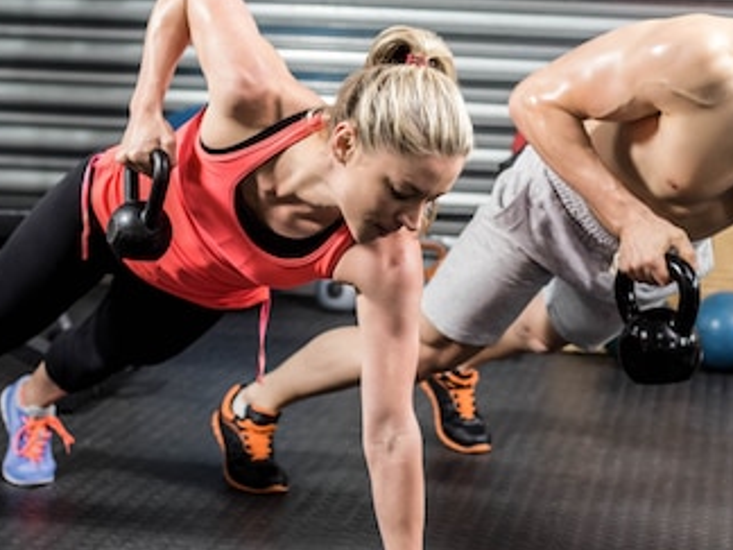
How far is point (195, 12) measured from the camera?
8.77ft

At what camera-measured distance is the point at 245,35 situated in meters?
2.61

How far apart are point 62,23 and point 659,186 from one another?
3.24 meters

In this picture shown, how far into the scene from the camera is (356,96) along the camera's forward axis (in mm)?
2245

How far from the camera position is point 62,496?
331 centimetres

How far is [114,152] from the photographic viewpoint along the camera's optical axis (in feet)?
9.19

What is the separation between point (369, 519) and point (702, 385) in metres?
1.52

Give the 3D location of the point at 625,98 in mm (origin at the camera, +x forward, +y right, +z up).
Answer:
(2704, 417, 284)

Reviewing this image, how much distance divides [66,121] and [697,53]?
335cm

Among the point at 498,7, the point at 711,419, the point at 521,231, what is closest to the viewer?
the point at 521,231

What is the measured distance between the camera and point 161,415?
3.97 meters

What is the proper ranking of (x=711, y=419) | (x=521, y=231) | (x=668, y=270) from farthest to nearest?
(x=711, y=419) → (x=521, y=231) → (x=668, y=270)

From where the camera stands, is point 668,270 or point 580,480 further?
point 580,480

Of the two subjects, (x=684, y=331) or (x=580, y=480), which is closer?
(x=684, y=331)

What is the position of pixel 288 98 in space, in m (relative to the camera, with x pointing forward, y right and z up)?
(2.58, -0.12, 0.27)

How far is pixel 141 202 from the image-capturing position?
262 cm

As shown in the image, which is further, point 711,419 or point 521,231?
point 711,419

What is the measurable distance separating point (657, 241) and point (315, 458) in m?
1.34

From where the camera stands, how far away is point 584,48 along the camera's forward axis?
2.75 meters

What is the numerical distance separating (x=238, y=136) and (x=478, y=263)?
2.08 ft

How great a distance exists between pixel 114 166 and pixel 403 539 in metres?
0.85

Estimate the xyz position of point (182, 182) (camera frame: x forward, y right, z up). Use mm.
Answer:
(2673, -289, 146)

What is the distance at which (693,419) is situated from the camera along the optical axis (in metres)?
4.04
